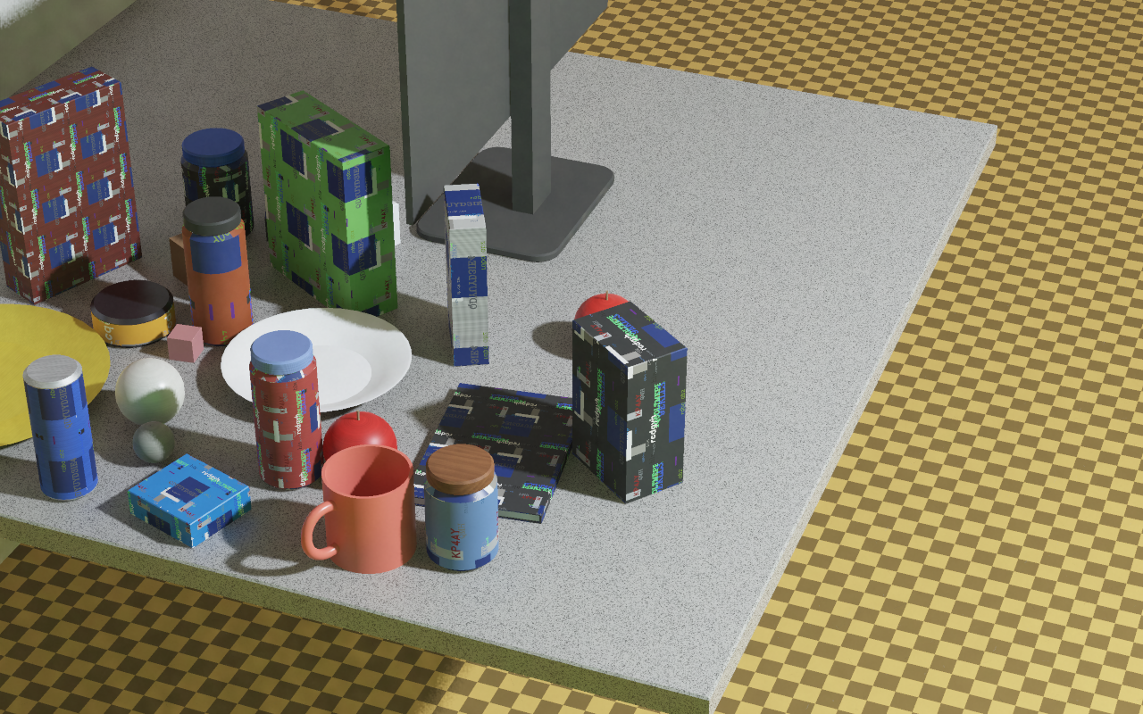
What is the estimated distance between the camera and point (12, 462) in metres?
2.155

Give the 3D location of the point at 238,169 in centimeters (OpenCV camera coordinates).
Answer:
(-36.1, -20.4, 245.1)

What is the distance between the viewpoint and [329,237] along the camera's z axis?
2.328 metres

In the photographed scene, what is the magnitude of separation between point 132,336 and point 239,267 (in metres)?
0.137

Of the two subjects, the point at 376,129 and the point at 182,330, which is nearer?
the point at 182,330

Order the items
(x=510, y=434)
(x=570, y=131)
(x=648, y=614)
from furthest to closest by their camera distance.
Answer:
(x=570, y=131), (x=510, y=434), (x=648, y=614)

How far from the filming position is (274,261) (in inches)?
96.36

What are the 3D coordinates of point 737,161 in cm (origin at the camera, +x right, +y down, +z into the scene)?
(19.5, -23.0, 265.7)

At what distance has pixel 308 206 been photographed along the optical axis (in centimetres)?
233.9

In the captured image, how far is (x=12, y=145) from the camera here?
2.288 metres

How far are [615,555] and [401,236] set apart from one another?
614mm

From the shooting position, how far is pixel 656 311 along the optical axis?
93.79 inches

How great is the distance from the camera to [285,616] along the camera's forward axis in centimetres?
291.1

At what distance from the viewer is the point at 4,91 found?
109.56 inches

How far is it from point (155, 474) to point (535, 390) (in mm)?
393

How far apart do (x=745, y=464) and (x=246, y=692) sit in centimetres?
90.8

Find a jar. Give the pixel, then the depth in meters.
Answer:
[217,269], 2.267 meters

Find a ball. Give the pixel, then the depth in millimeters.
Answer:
(149, 391), 2163 millimeters

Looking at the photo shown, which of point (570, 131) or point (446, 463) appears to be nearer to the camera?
point (446, 463)
